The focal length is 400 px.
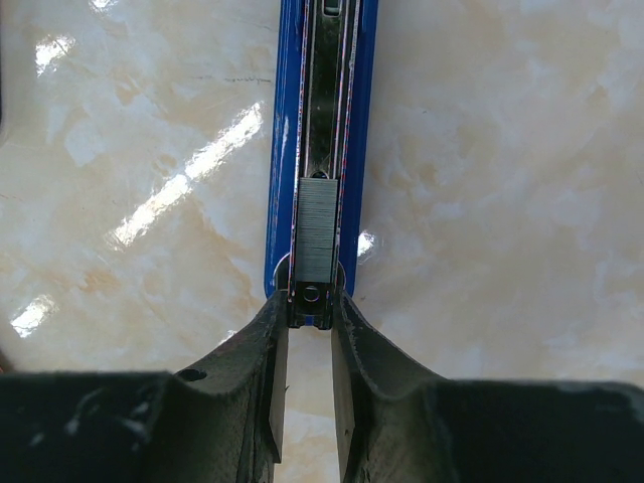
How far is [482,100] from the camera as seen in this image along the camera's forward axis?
0.148m

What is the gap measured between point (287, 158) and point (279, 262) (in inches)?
1.47

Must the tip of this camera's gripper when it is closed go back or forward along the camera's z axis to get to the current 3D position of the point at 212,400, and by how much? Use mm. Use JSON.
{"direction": "back", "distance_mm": 109}

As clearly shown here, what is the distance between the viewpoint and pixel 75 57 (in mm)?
138

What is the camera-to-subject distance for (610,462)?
0.030 metres

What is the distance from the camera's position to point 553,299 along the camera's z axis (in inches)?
6.78

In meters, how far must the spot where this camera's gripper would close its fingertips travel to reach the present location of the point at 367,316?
0.034

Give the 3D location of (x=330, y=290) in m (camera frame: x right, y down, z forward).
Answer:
(0.003, 0.016, 0.137)

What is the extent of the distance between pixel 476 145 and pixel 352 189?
2.09 inches

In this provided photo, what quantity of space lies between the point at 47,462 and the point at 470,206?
0.156 m

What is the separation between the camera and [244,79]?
0.143 m

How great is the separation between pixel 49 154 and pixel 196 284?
0.073 meters

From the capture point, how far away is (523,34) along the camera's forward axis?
0.142 m

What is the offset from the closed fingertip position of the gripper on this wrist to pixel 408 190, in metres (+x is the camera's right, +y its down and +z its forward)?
(0.038, -0.042, 0.007)

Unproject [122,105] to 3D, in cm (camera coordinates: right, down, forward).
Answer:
(-7.3, -5.1, 14.3)

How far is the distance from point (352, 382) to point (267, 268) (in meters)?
0.087

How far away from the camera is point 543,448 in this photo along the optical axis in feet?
0.100

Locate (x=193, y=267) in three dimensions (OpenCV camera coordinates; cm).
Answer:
(-5.3, 0.9, 16.2)

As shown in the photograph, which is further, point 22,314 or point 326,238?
point 22,314

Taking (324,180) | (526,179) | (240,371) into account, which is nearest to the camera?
(240,371)

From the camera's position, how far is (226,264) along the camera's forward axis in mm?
162

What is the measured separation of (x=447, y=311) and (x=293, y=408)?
8.3 cm

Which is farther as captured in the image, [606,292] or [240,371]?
[606,292]

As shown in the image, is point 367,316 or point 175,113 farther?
point 367,316

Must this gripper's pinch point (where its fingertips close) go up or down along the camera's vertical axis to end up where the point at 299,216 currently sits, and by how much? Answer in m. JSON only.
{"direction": "up", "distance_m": 0.029}

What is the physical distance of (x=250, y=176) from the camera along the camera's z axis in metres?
0.152

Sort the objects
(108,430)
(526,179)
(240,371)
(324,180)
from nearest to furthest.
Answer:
(108,430) < (240,371) < (324,180) < (526,179)
